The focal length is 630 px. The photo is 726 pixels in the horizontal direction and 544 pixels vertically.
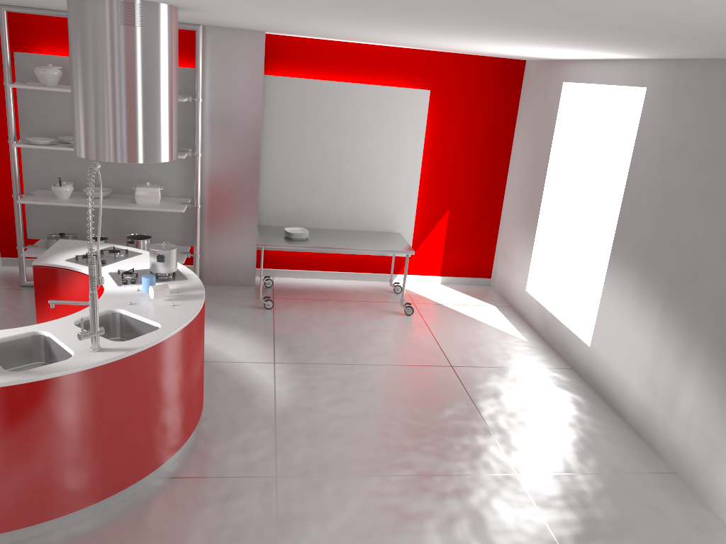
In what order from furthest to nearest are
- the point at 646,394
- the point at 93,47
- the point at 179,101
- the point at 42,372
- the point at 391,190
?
the point at 391,190
the point at 179,101
the point at 646,394
the point at 93,47
the point at 42,372

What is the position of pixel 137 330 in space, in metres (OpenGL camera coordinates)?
(-1.30, -0.34, -3.62)

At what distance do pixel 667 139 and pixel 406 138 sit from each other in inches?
112

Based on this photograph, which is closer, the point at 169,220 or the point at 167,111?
the point at 167,111

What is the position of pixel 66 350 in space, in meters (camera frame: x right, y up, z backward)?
(-1.48, -0.39, -3.14)

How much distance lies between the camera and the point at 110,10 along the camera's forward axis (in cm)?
361

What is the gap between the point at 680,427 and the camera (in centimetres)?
411

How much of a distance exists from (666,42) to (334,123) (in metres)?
3.76

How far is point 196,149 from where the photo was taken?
6.02 m

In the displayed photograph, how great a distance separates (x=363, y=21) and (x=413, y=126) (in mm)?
2947

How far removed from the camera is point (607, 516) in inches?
143

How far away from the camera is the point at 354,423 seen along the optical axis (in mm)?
4359

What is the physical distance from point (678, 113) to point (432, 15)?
224 centimetres

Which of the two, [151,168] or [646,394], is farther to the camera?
[151,168]

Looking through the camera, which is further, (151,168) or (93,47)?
(151,168)

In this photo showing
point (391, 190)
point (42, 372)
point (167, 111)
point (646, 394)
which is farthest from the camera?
point (391, 190)

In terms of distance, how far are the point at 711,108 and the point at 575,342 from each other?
2.29 meters

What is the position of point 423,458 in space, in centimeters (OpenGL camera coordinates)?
(39, -120, -403)

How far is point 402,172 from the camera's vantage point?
6.72m

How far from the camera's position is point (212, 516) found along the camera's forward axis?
11.0 feet

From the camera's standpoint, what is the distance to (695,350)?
13.1 feet

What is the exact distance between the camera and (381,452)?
405 centimetres

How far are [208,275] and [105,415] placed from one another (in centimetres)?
366
